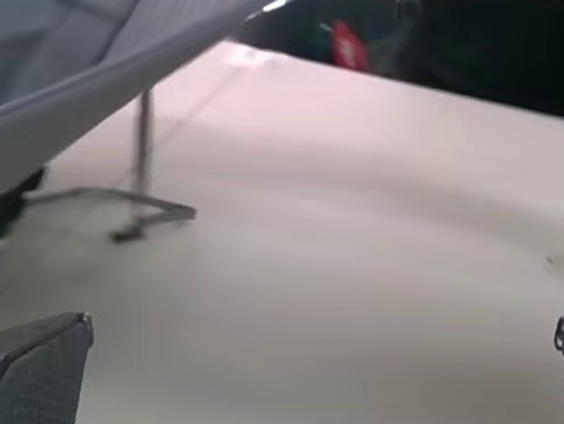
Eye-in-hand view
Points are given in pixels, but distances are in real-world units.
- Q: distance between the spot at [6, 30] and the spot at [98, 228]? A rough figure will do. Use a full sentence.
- From the spot at [6, 30] to the spot at [98, 228] it is 0.19 m.
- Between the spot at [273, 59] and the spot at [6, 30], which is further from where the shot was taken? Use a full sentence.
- Checking the spot at [6, 30] against the spot at [273, 59], the farther from the camera turns out to be the spot at [273, 59].
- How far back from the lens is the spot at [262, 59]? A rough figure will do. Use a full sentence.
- The distance between the lens and the spot at [262, 59] is 0.80 m.
